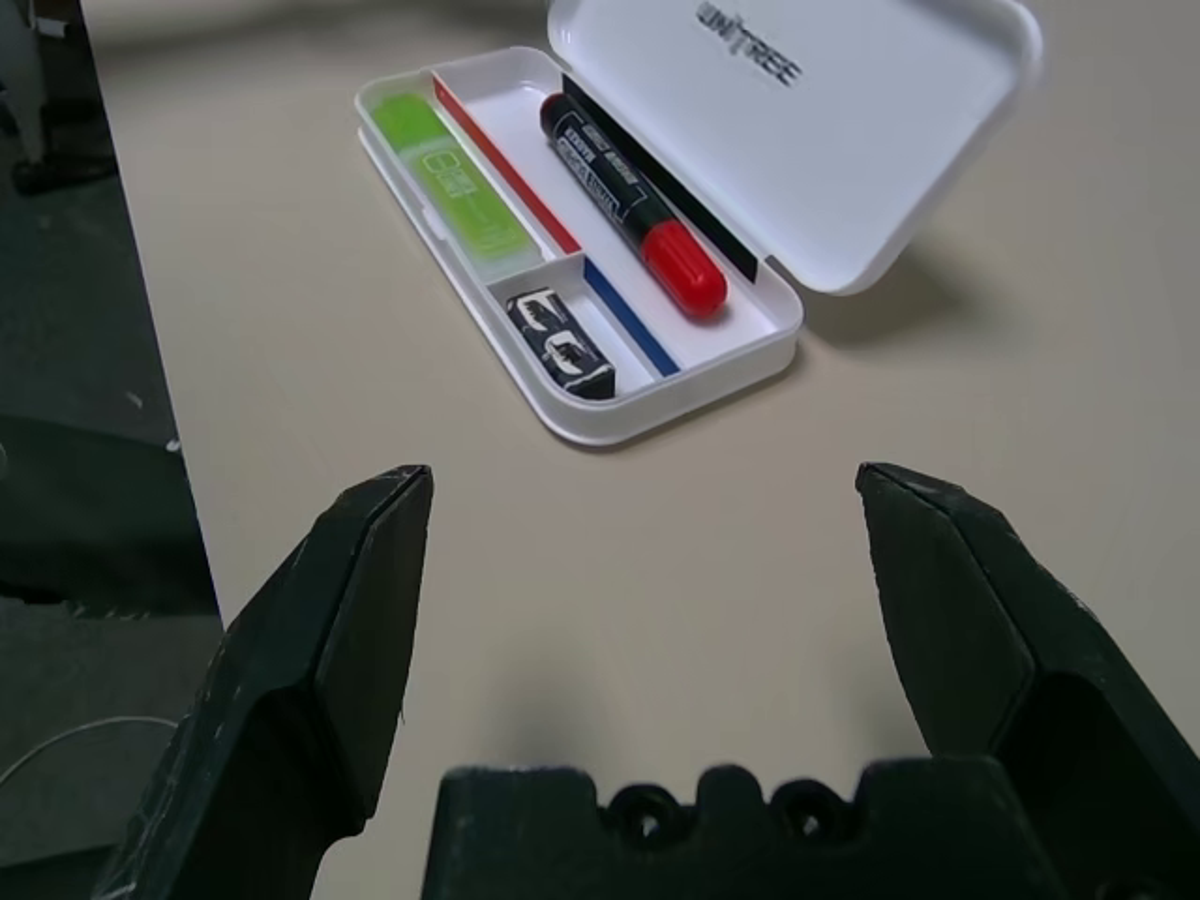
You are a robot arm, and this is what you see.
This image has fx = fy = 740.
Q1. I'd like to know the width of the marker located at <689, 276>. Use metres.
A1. 0.018 metres wide.

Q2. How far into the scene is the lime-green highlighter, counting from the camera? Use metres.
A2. The depth is 0.240 metres.

